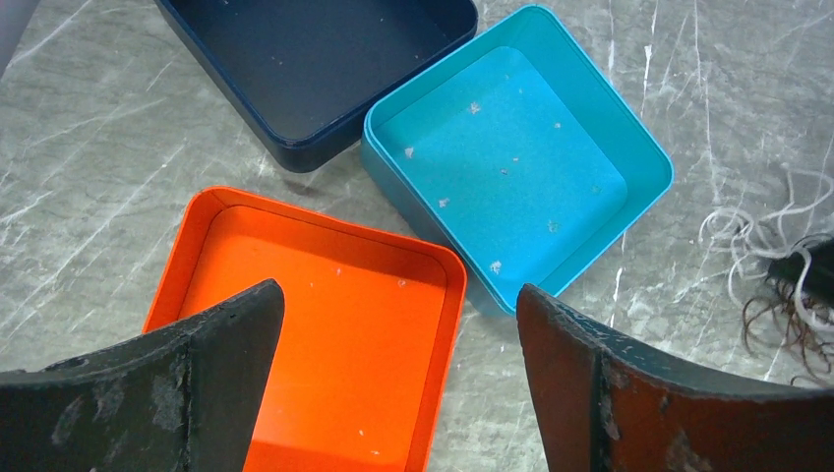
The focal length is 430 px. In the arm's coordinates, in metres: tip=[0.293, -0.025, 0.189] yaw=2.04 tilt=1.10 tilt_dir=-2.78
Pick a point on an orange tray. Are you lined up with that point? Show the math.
Orange tray: at (372, 282)
Spot straight below the gripper: (360, 308)
Offset right in the image: about 0.008 m
Offset up in the image: about 0.021 m
Image right, in the arm's axes = (cos(yaw), sin(yaw)) = (cos(2.04), sin(2.04)) = (-0.452, 0.892)
Image up, in the arm's axes = (-sin(yaw), cos(yaw)) = (-0.892, -0.452)
Move = offset right * image right + offset up * image up = 0.008 * (-0.452, 0.892) + 0.021 * (-0.892, -0.452) = (-0.022, -0.002) m
Target = tip + move = (0.293, -0.025) + (-0.022, -0.002) = (0.271, -0.027) m
Distance to move = sqrt((-0.022)^2 + (-0.002)^2) = 0.022 m
Lined up (within 0.02 m)? 0.022 >= 0.02, so no
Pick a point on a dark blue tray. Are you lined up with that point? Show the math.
Dark blue tray: at (302, 59)
Spot straight below the gripper: (360, 308)
Offset right in the image: about -0.055 m
Offset up in the image: about 0.199 m
Image right, in the arm's axes = (cos(yaw), sin(yaw)) = (cos(2.04), sin(2.04)) = (-0.452, 0.892)
Image up, in the arm's axes = (-sin(yaw), cos(yaw)) = (-0.892, -0.452)
Move = offset right * image right + offset up * image up = -0.055 * (-0.452, 0.892) + 0.199 * (-0.892, -0.452) = (-0.153, -0.139) m
Target = tip + move = (0.293, -0.025) + (-0.153, -0.139) = (0.140, -0.164) m
Distance to move = sqrt((-0.153)^2 + (-0.139)^2) = 0.207 m
Lined up (within 0.02 m)? 0.207 >= 0.02, so no
